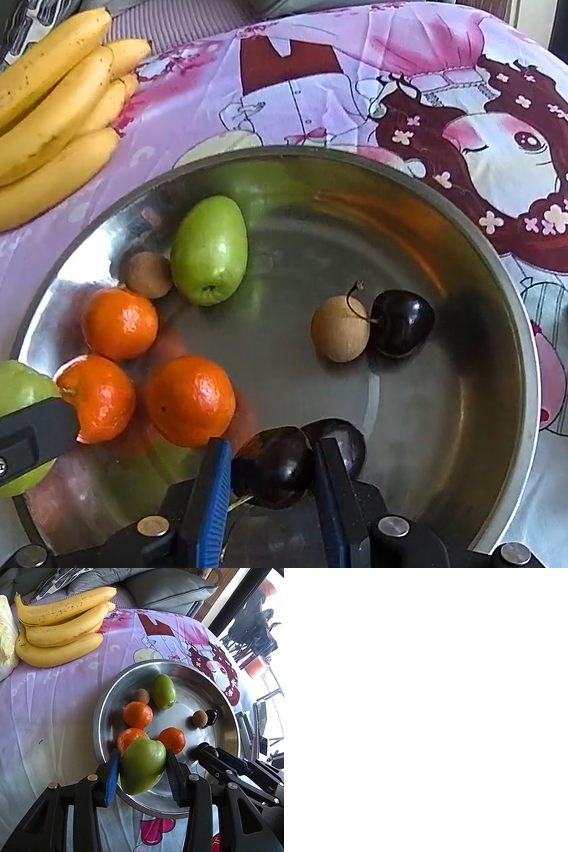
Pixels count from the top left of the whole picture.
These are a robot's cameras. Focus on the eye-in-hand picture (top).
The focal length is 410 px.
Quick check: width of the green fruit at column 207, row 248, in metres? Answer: 0.036 metres
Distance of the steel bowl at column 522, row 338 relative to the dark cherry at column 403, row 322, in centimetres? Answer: 4.8 centimetres
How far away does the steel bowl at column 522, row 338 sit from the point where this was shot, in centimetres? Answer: 12.9 centimetres
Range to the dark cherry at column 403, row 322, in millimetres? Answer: 153 millimetres
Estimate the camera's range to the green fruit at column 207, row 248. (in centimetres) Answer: 17.4 centimetres
